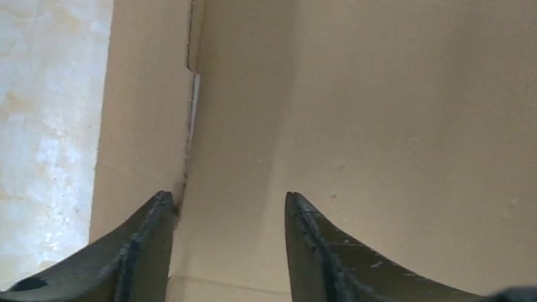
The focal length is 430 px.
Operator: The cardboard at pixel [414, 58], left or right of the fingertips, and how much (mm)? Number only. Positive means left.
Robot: -104
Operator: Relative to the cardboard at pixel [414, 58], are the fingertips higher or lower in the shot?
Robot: lower
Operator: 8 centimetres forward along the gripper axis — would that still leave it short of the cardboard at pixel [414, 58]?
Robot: yes
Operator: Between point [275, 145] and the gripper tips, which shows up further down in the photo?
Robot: the gripper tips
